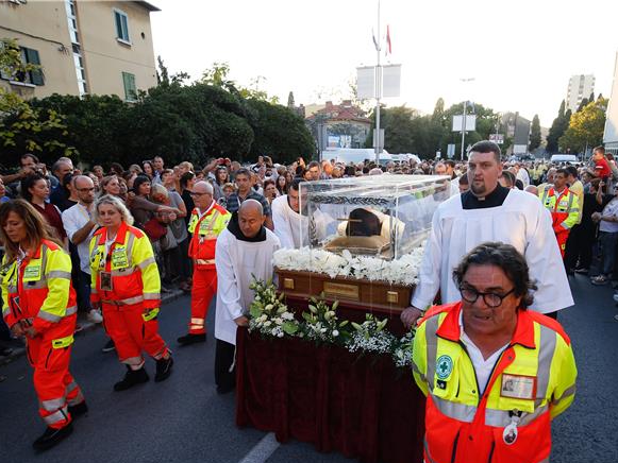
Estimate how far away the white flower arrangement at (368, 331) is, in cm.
319.1
